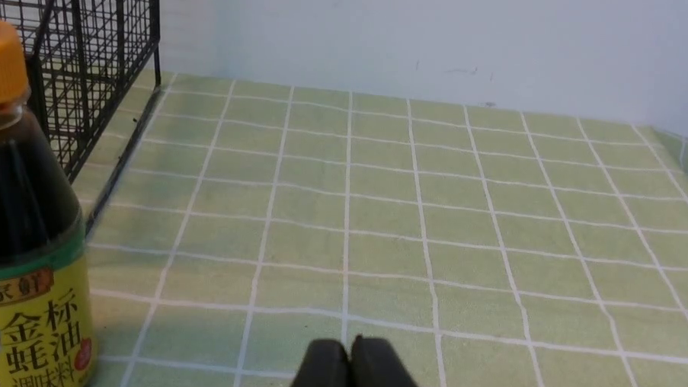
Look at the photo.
Operator: Which object, the surface at x=644, y=353 or the surface at x=292, y=12, has more distance to the camera?
Robot: surface at x=292, y=12
Operator: Which one is more in the foreground, the surface at x=470, y=235 or the surface at x=393, y=24?
Robot: surface at x=470, y=235
Operator: At what distance from the camera does the surface at x=396, y=34 appear in centimeters? Round it.
Robot: 56
